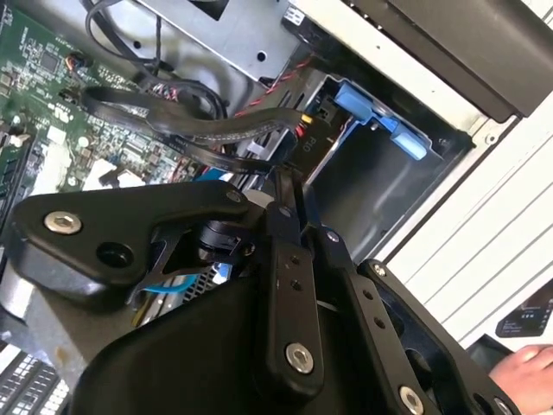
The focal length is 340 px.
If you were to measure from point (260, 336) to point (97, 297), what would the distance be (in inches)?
1.34

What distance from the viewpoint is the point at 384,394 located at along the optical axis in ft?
0.220

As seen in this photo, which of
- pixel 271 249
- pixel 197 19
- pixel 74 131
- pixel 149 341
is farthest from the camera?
pixel 74 131

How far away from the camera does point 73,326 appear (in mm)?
65

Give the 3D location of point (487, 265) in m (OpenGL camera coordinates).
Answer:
(0.229, -0.065, -0.366)

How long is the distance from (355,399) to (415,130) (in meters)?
0.118

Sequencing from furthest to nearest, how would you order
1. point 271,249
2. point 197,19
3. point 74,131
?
point 74,131 > point 197,19 > point 271,249

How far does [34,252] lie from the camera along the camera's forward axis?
6.6 cm

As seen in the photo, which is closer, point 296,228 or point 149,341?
point 149,341

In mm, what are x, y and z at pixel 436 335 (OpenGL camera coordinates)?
(47, -38, -98)

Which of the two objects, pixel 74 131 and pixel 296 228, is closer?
pixel 296 228

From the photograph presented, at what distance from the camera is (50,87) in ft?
0.893

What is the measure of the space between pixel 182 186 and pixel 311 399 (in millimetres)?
70

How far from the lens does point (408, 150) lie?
0.151 metres

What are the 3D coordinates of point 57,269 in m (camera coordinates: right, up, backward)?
(-0.042, -0.012, -0.066)

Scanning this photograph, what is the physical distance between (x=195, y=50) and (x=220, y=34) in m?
0.097

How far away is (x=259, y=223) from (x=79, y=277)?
0.202 feet

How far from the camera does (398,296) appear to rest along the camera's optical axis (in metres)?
0.111

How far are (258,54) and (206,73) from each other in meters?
0.101

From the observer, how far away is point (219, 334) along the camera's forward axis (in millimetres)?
74

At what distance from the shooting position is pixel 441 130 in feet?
0.488

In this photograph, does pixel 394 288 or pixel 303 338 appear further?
pixel 394 288

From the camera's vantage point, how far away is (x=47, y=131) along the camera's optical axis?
28.7 centimetres
